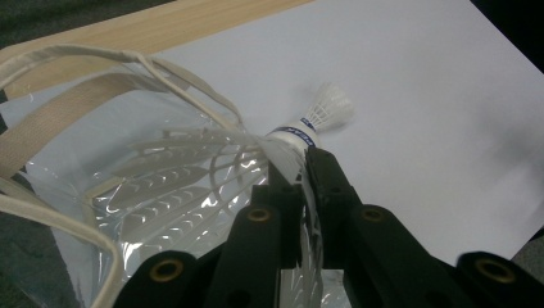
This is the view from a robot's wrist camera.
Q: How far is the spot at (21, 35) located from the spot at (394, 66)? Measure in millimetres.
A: Approx. 1366 mm
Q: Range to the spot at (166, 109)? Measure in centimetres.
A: Approx. 36.0 cm
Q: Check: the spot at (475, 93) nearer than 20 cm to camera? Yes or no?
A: No
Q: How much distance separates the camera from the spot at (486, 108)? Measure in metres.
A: Approx. 0.473 m
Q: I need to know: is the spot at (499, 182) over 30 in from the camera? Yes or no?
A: No
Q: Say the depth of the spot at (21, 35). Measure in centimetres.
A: Approx. 107.6 cm
